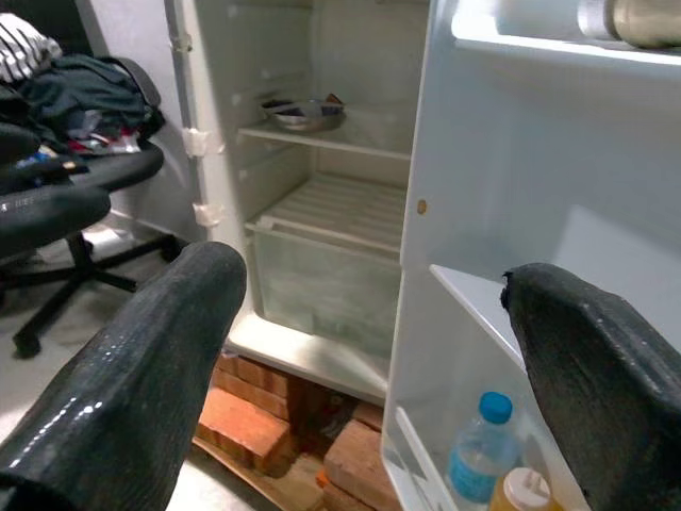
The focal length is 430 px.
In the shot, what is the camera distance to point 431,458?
1.726ft

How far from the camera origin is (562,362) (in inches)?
3.08

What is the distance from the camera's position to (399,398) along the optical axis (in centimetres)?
53.2

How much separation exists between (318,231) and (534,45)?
0.504m

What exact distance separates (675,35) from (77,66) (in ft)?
4.195

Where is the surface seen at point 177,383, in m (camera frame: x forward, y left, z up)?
(0.068, 0.026, -0.021)

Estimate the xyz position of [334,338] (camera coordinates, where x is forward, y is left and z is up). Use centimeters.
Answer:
(87.2, 0.9, -17.4)

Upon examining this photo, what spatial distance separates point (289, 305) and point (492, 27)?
2.154ft

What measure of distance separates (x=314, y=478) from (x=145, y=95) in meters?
1.015

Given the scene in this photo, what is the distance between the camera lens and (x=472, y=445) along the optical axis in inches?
18.67

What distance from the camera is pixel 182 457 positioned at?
0.074m

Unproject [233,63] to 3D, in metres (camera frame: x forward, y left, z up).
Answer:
(0.687, 0.169, 0.303)

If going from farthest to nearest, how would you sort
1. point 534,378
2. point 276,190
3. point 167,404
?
point 276,190, point 534,378, point 167,404

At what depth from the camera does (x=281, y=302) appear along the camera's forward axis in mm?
889

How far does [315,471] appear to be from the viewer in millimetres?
903

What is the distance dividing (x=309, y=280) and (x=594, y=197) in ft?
1.853

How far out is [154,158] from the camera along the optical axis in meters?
1.110

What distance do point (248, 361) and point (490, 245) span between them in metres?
0.625

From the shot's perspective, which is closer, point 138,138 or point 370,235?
point 370,235

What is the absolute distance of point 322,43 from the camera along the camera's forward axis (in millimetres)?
859

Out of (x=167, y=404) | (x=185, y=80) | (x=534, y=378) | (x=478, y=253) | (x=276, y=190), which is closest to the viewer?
(x=167, y=404)

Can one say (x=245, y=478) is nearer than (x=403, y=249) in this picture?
No

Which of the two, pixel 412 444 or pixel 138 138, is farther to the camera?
pixel 138 138
